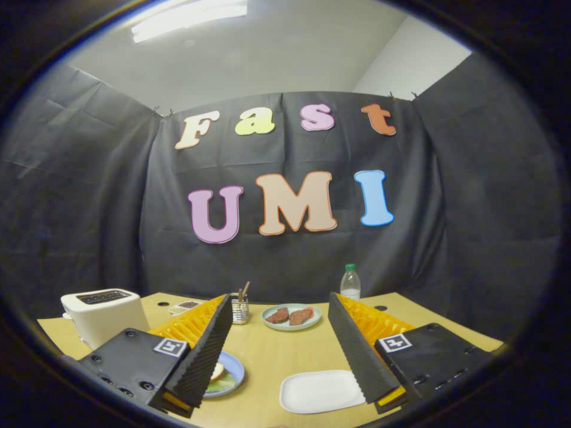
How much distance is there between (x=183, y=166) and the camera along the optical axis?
1.014 metres

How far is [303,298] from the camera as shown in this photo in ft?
2.744

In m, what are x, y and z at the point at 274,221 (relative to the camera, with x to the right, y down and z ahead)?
(-0.052, 0.040, 0.916)

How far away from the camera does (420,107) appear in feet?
2.930

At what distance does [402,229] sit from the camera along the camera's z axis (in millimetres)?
826

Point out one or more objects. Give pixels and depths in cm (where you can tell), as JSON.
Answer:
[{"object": "pale green plate", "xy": [291, 324], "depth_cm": 51.4}, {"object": "small shallow dish", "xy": [184, 307]}, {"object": "metal mesh cup", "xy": [239, 309]}, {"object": "leafy greens", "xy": [221, 385]}, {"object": "white rectangular tray", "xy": [316, 390]}, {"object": "white toaster", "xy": [105, 315]}]

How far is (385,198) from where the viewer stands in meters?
0.888

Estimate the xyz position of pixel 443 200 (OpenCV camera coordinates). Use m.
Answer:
(0.886, -0.102, 0.829)

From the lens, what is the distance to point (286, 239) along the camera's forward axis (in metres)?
0.898

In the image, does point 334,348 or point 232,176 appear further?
point 232,176

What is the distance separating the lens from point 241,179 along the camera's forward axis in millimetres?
970

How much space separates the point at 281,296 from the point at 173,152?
1155 millimetres

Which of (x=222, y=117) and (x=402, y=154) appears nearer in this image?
(x=402, y=154)

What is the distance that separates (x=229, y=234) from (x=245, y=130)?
686 mm

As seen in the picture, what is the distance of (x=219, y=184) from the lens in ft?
3.200

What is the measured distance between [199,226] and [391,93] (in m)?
1.655

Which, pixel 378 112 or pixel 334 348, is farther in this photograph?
pixel 378 112

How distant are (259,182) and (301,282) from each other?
587mm
